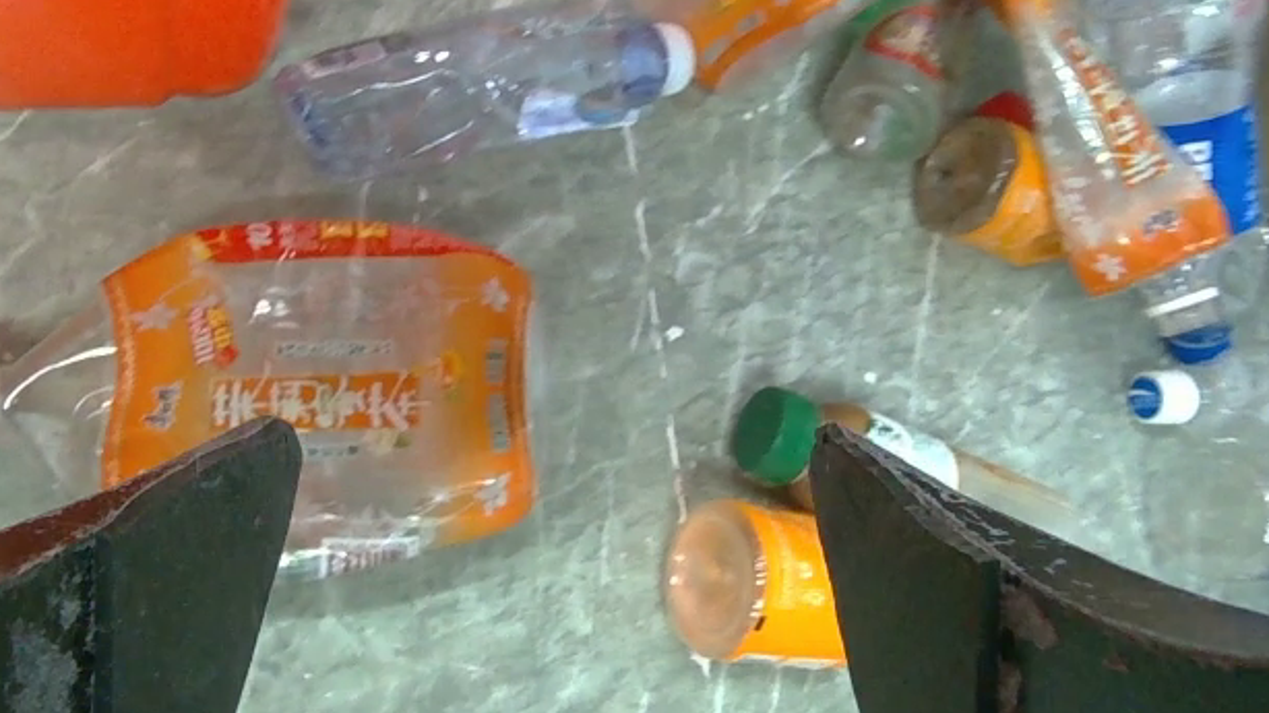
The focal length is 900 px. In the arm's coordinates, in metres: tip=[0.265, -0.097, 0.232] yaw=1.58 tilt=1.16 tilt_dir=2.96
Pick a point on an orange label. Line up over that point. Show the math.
Orange label: at (269, 329)
Going straight down, the gripper lands at: (375, 490)
Gap right in the picture ≈ -0.038 m
Gap up in the picture ≈ 0.052 m
Picture right, in the arm's axes = (cos(yaw), sin(yaw)) = (cos(1.58), sin(1.58)) = (-0.009, 1.000)
Picture up, in the arm's axes = (-sin(yaw), cos(yaw)) = (-1.000, -0.009)
Move = gap right * picture right + gap up * picture up = -0.038 * (-0.009, 1.000) + 0.052 * (-1.000, -0.009) = (-0.052, -0.038) m
New position = tip + move = (0.265, -0.097) + (-0.052, -0.038) = (0.213, -0.135) m
Distance to move = sqrt((-0.052)^2 + (-0.038)^2) = 0.064 m
Lined up already (within 0.02 m)? 0.064 >= 0.02, so no
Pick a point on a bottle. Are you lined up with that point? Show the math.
Bottle: at (513, 75)
Going straight down, the gripper lands at: (375, 490)
Gap right in the picture ≈ 0.043 m
Gap up in the picture ≈ 0.163 m
Picture right, in the arm's axes = (cos(yaw), sin(yaw)) = (cos(1.58), sin(1.58)) = (-0.009, 1.000)
Picture up, in the arm's axes = (-sin(yaw), cos(yaw)) = (-1.000, -0.009)
Move = gap right * picture right + gap up * picture up = 0.043 * (-0.009, 1.000) + 0.163 * (-1.000, -0.009) = (-0.163, 0.042) m
New position = tip + move = (0.265, -0.097) + (-0.163, 0.042) = (0.102, -0.055) m
Distance to move = sqrt((-0.163)^2 + 0.042^2) = 0.168 m
Lined up (within 0.02 m)? 0.168 >= 0.02, so no
